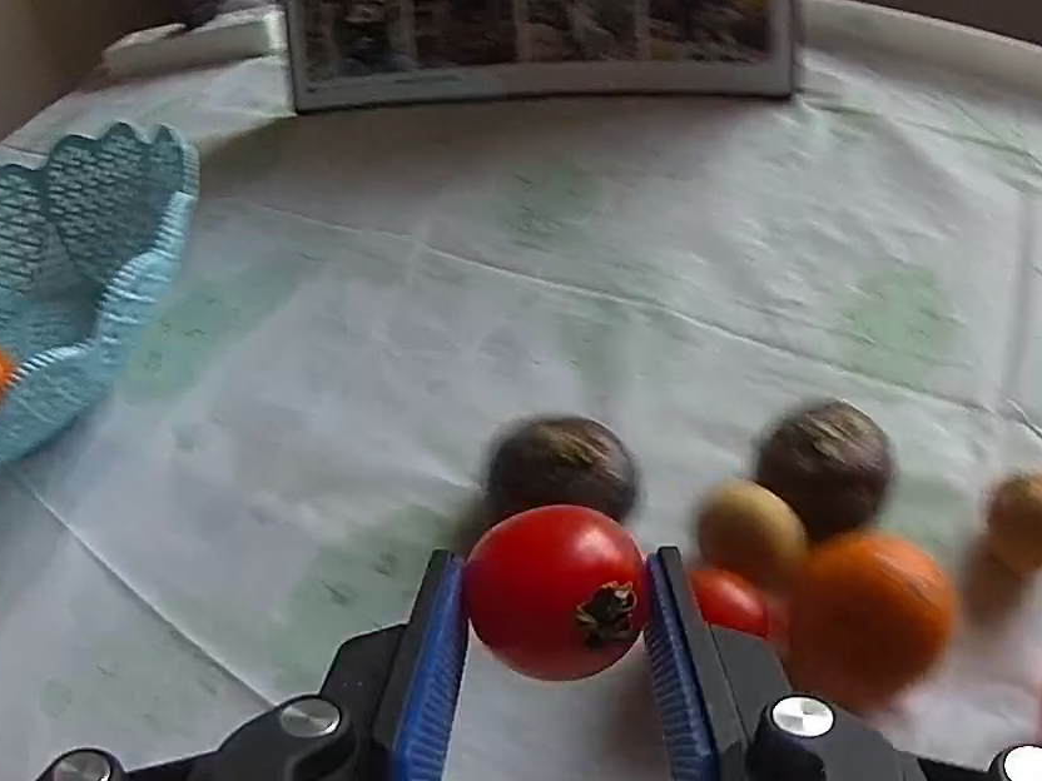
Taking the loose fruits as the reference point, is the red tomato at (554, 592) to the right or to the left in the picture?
left
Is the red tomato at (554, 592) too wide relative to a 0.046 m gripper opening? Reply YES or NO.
NO
